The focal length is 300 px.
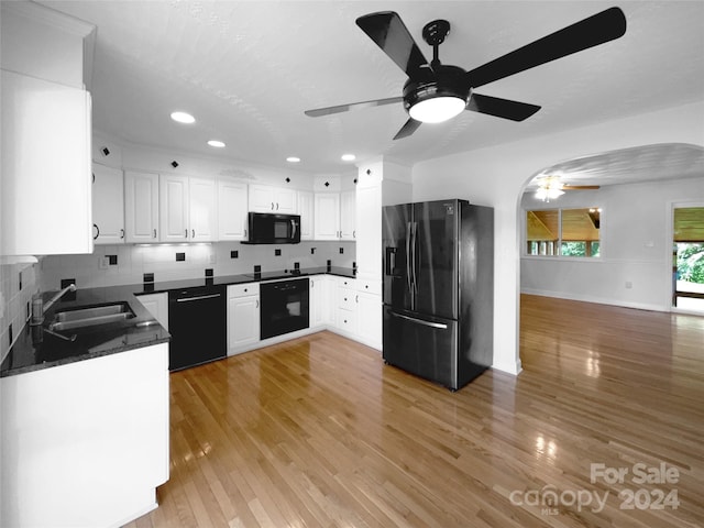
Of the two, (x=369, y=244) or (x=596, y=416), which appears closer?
(x=596, y=416)

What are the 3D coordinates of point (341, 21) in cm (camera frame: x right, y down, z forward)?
(-5, -114, 141)

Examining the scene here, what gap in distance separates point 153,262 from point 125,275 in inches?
12.1

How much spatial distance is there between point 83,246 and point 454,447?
2525 millimetres

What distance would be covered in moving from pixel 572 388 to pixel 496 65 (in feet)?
10.1

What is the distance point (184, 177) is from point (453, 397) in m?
3.78

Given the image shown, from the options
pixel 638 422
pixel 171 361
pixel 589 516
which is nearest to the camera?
pixel 589 516

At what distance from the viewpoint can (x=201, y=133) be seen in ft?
9.55

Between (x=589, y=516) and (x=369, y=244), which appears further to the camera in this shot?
(x=369, y=244)

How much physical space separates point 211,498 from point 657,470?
8.98 ft

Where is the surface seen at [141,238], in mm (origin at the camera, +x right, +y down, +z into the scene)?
(-2271, -279, 3221)

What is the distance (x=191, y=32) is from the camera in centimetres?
149

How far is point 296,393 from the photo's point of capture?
9.27 ft

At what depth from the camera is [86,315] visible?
7.92 feet

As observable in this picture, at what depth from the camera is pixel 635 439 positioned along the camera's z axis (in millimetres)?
2186

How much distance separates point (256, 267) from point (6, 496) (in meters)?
3.38

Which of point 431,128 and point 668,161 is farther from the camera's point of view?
point 668,161

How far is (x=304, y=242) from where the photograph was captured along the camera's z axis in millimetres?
5055

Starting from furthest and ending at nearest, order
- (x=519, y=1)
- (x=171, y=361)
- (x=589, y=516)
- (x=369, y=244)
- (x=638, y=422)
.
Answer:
1. (x=369, y=244)
2. (x=171, y=361)
3. (x=638, y=422)
4. (x=589, y=516)
5. (x=519, y=1)

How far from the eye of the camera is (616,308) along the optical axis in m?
6.06

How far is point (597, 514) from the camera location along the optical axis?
63.0 inches

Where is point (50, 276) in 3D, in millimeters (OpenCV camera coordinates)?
(-2963, 124, 2932)

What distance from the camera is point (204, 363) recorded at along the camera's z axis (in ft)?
11.3
